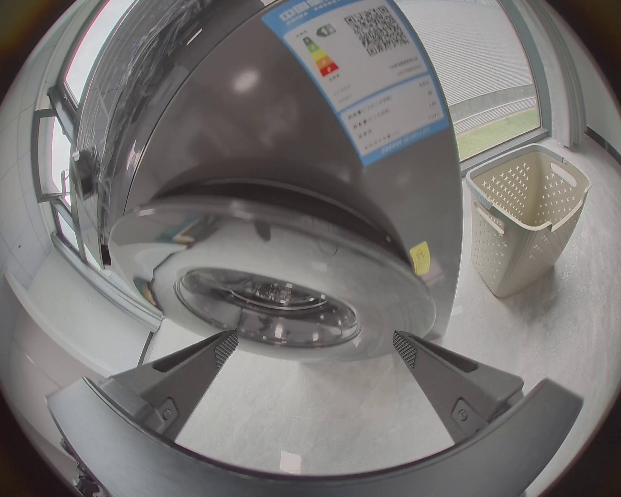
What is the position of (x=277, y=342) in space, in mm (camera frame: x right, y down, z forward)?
(-79, 228, 372)

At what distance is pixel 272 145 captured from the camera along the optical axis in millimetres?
94

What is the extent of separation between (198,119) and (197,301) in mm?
313

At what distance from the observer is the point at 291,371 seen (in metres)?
0.650

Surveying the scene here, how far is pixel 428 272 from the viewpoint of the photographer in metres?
0.177

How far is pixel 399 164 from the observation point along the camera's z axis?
0.322 feet

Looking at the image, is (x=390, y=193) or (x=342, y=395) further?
(x=342, y=395)

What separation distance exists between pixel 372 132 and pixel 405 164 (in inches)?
1.26

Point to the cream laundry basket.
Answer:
(524, 213)

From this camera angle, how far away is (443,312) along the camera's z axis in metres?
0.263

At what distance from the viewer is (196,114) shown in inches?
3.00

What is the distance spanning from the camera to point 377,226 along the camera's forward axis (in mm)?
137

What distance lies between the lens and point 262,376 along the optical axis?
0.712 m

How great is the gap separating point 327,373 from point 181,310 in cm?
57.0

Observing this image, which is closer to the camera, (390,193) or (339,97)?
(339,97)

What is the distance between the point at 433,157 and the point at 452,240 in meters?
0.096

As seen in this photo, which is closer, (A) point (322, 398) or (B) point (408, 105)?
(B) point (408, 105)

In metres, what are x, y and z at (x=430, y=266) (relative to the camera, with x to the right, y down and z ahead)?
(0.138, 0.021, 0.168)
